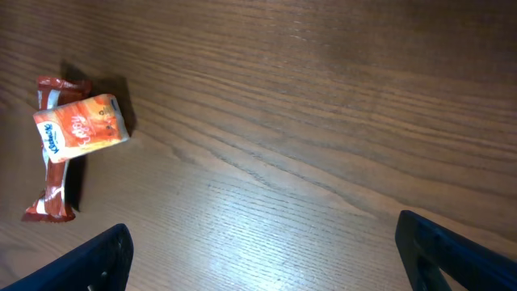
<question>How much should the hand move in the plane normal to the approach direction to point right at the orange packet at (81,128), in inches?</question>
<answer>It's 6.8 inches to the left and 0.8 inches down.</answer>
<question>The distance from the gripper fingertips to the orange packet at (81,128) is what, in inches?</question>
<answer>About 9.5 inches straight-line.</answer>
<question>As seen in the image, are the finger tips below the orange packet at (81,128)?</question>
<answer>Yes.</answer>
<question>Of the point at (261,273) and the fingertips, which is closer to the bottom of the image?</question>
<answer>The point at (261,273) is nearer the bottom of the image than the fingertips.</answer>
